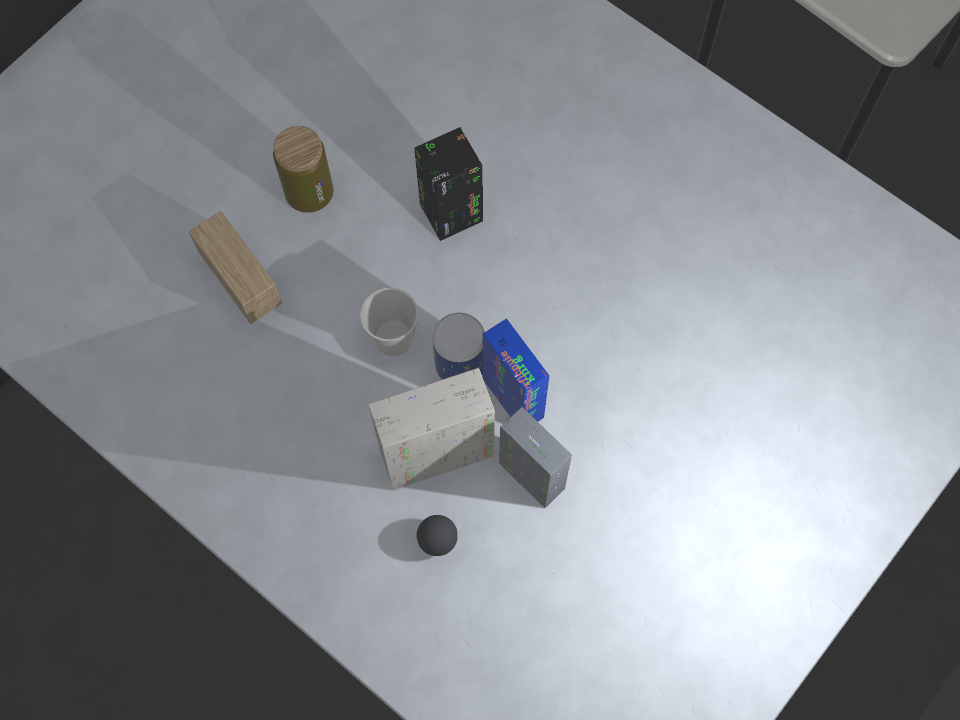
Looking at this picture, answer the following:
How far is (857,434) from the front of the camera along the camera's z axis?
191.4cm

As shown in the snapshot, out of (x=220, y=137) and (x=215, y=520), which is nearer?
(x=215, y=520)

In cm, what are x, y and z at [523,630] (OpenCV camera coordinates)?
(5.9, 36.8, 181.8)

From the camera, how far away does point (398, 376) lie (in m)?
1.948

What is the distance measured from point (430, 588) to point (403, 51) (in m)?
0.867

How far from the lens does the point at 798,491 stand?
1.885 metres

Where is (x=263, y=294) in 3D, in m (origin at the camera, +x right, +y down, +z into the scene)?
(-0.312, -0.094, 1.925)

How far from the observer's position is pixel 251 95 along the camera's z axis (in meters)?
2.116

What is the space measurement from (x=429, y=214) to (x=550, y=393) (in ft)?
1.078

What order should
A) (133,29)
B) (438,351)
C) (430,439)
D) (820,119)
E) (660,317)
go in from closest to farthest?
1. (430,439)
2. (438,351)
3. (660,317)
4. (133,29)
5. (820,119)

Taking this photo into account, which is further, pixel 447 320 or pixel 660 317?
pixel 660 317

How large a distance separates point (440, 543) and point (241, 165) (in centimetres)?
68.7

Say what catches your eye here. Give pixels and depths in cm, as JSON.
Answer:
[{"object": "ball", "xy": [437, 535], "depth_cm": 180.8}, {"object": "can", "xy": [457, 345], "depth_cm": 184.7}]

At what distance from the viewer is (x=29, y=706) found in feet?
8.253

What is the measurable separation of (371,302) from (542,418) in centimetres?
29.6

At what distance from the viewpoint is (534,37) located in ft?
7.060

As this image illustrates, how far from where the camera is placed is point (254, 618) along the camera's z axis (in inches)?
101.25

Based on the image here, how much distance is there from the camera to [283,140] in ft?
6.317
